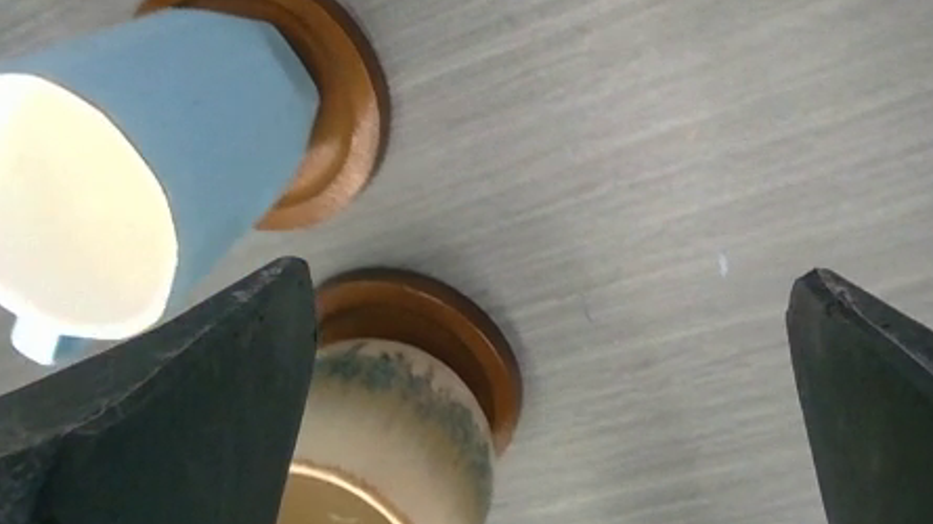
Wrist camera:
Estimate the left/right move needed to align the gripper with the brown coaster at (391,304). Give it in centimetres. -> left: 7.0
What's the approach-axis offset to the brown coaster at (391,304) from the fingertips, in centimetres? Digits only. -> 11.6
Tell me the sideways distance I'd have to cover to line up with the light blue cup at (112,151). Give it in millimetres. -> left: 117
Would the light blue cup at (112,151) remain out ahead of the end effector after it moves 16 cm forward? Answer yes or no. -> no
